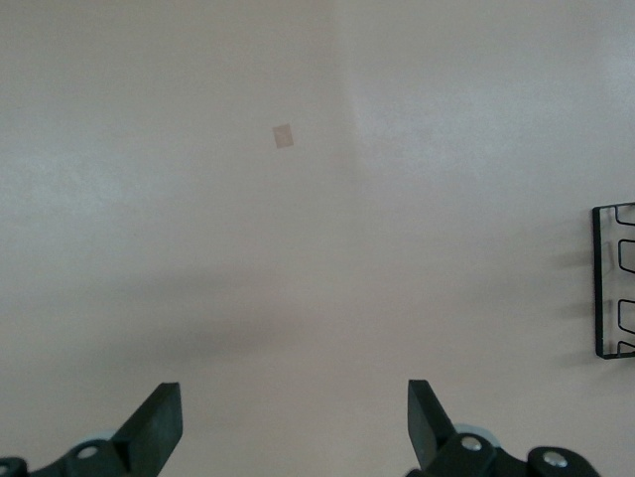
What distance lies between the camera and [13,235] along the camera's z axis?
545 mm

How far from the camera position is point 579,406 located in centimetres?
58.5

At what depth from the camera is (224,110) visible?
529 mm

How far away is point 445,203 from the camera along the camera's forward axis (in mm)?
548

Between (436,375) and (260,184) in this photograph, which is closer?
(260,184)

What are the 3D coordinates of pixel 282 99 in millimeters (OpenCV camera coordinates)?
(-53, -197, 528)

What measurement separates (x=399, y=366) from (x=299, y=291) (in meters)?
0.19

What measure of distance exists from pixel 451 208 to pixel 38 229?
0.59 meters

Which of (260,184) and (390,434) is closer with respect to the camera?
(260,184)

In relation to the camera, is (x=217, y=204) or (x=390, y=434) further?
(x=390, y=434)

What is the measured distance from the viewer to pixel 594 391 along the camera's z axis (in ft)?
1.91

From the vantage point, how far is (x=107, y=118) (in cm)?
52.8

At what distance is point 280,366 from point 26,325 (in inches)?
14.89

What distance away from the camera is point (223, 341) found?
567mm

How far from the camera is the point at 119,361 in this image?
56.8cm

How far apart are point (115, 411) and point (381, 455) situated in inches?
16.19

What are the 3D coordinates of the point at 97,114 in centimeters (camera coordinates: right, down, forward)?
(-30.8, -17.7, 52.8)
